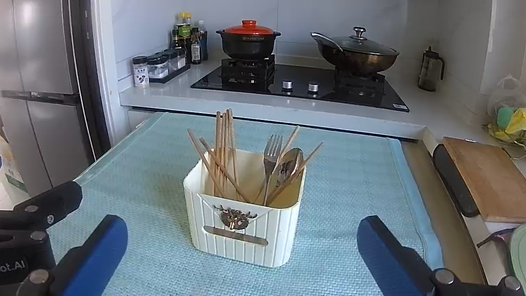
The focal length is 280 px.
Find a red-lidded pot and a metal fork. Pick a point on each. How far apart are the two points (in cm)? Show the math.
Red-lidded pot: at (248, 42), depth ≈ 99.1 cm
Metal fork: at (271, 160), depth ≈ 42.2 cm
Offset in the image plane ≈ 37.7 cm
Depth offset = 99.1 - 42.2 = 56.9 cm
Total distance = sqrt(offset in the image plane^2 + depth offset^2) = sqrt(37.7^2 + 56.9^2) = 68.3 cm
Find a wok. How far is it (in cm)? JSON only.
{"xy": [355, 53], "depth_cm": 84.2}
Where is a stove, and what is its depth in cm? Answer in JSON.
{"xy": [301, 85], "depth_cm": 98.9}
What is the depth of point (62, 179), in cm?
119.8
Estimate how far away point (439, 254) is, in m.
0.369
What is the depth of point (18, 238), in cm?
8.6
